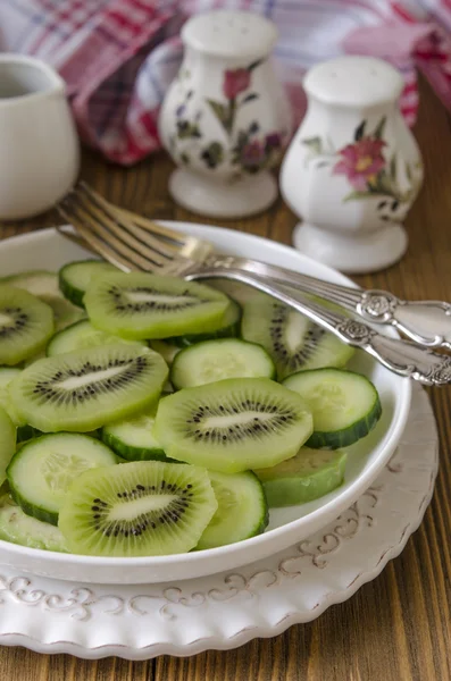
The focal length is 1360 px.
(1) Measure how far the green cucumber slice with dark skin at pixel (52, 471) and the kiwi slice at pixel (138, 510) are from each other. (in m) Return JSON.
Solution: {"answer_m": 0.031}
(2) Report the point-to-point distance between the white ceramic pepper shaker at pixel (351, 167) and the point at (35, 468). (in m) Return JSON.
Solution: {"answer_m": 0.199}
(3) I want to know how far the white ceramic pepper shaker at pixel (351, 167) is from the camera. (in m) Return JSON.
Solution: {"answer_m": 0.545}
(4) Give me the range from the camera to the kiwi slice at pixel (138, 510). (in m) Return JSON.
Solution: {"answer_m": 0.407}
(5) Give the depth of the point at (435, 562) relative to the camera. (in m) Return JSON.
Solution: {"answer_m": 0.439}
(6) The point at (390, 482) is how far from the point at (435, 562)? (in m) Return JSON.
Solution: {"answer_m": 0.029}
(7) Tell me how far into the scene the green cucumber slice with dark skin at pixel (52, 471) sits, measured from the camera. (in m) Return JSON.
Solution: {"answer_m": 0.419}
(8) how far away is the point at (35, 468) from the camera in this shot
(in m) Return JSON.
Solution: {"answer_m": 0.418}
